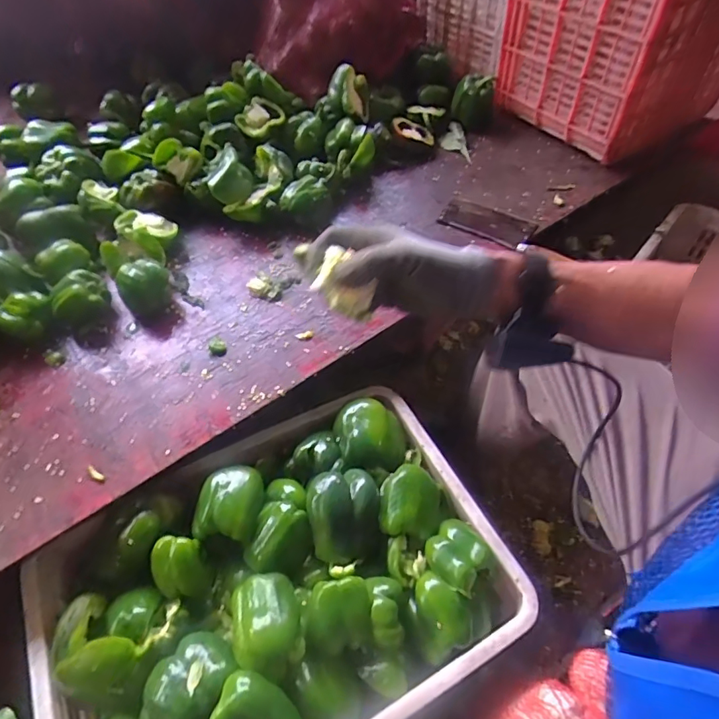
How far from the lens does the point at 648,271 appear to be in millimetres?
430

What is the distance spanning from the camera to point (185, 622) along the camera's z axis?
552 millimetres

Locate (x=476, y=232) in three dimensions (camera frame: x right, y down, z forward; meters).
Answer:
(0.196, -0.213, 0.834)

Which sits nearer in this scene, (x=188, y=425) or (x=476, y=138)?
(x=188, y=425)

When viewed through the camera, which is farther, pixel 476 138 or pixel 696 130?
pixel 696 130

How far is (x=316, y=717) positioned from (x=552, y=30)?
1.14 metres

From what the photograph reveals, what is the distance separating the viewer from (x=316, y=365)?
0.68m

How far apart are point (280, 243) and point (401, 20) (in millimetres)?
569

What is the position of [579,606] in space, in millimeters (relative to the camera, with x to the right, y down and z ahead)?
(364, 408, 822)

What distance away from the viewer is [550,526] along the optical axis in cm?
89.3

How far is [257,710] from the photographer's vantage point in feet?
1.51

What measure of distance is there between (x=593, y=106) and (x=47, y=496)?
1050 millimetres

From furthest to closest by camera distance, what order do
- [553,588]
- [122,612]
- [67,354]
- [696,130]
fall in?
[696,130], [553,588], [67,354], [122,612]

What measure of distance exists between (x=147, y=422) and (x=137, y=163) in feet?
1.60

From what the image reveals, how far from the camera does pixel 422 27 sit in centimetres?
104.3

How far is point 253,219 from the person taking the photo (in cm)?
84.1

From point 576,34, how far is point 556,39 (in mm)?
34

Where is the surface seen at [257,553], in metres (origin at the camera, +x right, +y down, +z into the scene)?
(-0.118, 0.223, 0.573)

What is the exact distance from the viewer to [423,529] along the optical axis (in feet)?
1.96

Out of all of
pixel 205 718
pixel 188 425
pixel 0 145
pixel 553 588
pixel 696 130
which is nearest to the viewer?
pixel 205 718

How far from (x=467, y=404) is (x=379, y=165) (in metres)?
0.48

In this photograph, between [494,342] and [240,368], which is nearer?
[494,342]

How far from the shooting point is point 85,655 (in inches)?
19.67
